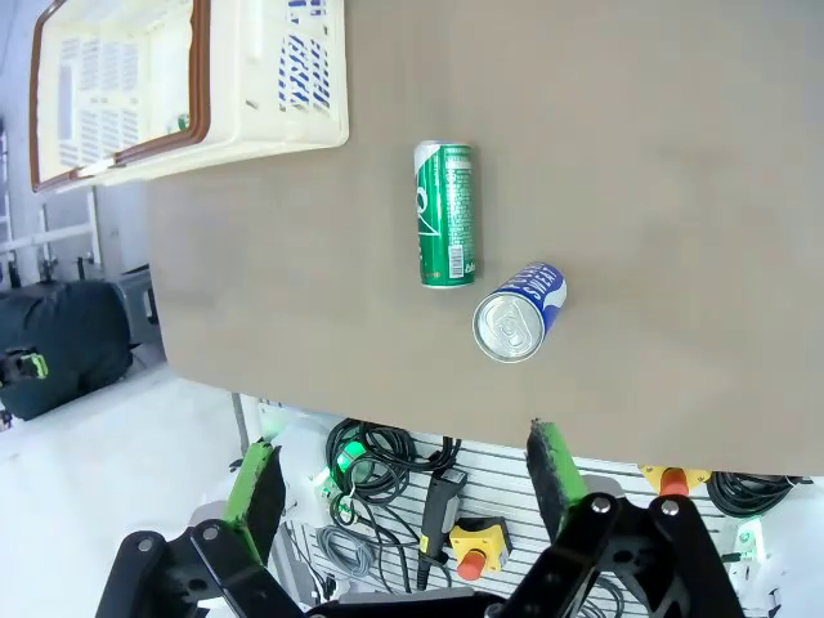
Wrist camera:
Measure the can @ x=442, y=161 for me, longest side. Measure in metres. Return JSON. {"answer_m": 0.128}
